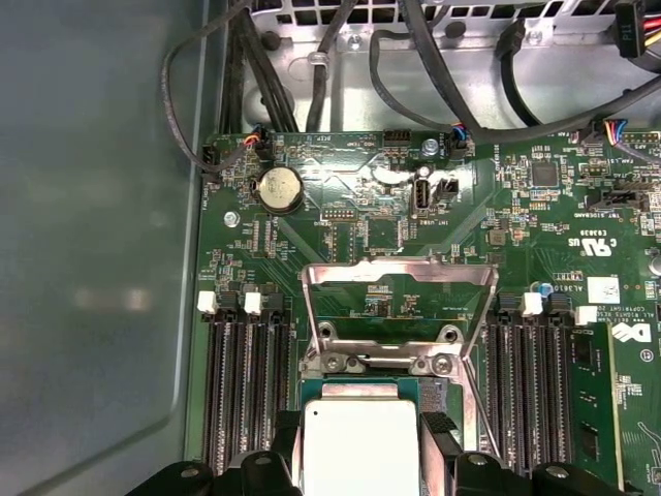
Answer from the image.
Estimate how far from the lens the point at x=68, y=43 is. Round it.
4 in
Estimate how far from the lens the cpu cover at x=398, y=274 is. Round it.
7 in
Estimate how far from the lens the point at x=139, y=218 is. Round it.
6 in
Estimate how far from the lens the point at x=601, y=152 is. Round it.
7 in
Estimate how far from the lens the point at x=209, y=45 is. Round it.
8 in
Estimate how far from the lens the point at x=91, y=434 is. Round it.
5 in
